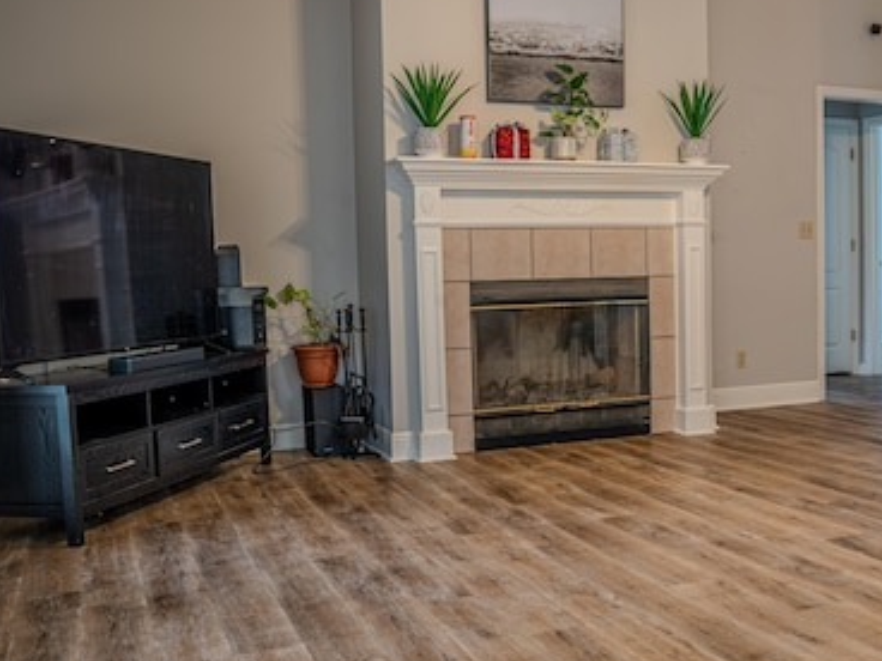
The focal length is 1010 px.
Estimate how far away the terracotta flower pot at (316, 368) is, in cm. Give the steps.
Opposite edges: (295, 365), (339, 365)
Actual span ≈ 22.2 cm
Span in pixels = 339 - 295 = 44 px
Distance = focal length × actual span / span in pixels = 1010 × 22.2 / 44 = 509.6 cm
